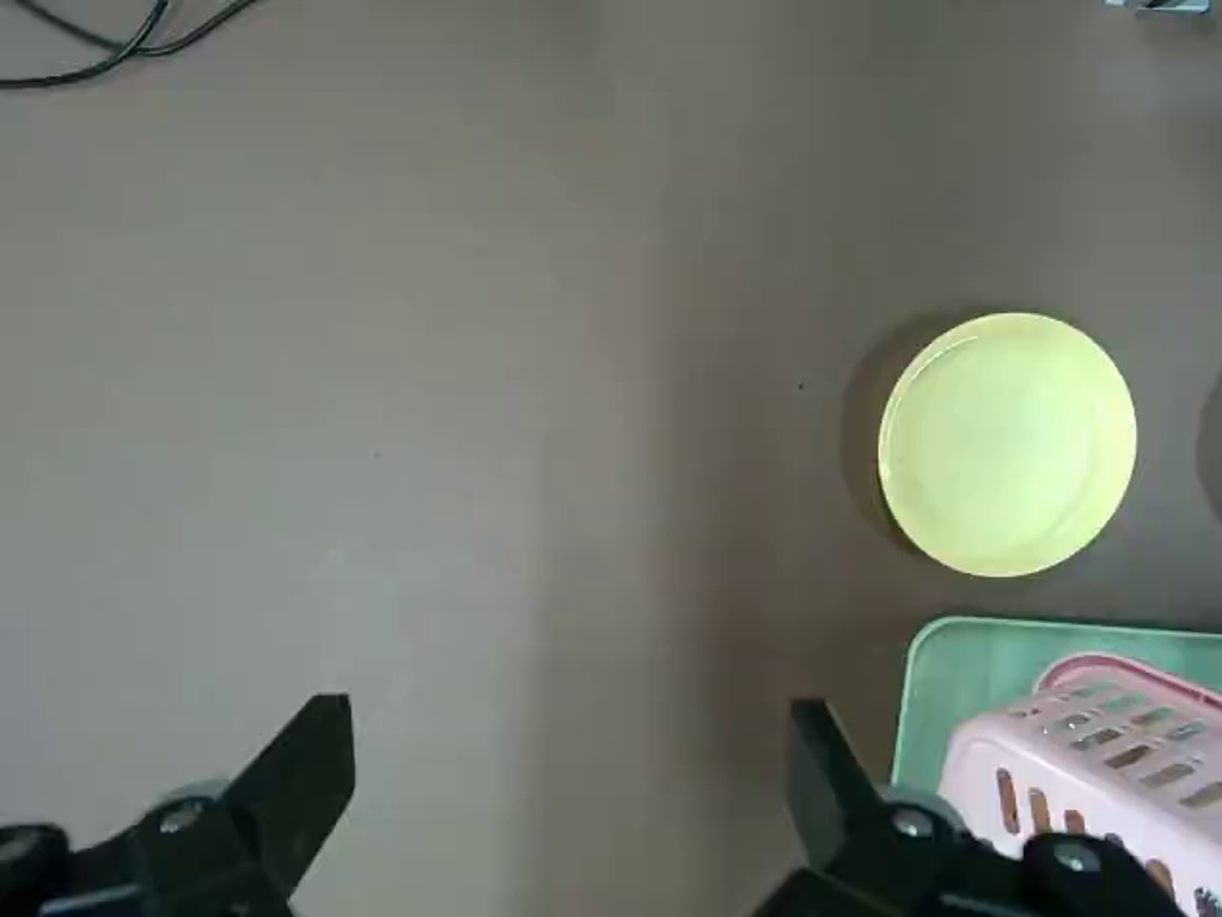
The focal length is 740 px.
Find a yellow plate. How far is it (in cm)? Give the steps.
Position in the image: (1007, 440)
Edges: (1007, 314), (1007, 575)
Size in the image = 575 - 314 = 261 px
Physical size ≈ 18.4 cm
Distance = focal length * physical size / size in the image = 740 * 18.4 / 261 = 52.2 cm
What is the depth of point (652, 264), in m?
0.509
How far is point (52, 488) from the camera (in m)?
0.512
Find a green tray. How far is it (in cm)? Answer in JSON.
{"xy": [969, 663], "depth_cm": 54.5}
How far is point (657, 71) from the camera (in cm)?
49.6
